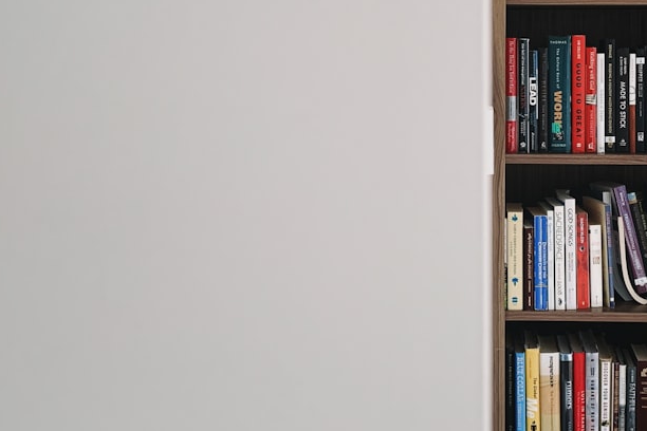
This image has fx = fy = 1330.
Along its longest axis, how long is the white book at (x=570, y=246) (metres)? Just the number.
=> 0.22
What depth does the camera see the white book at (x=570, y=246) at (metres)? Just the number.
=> 2.41
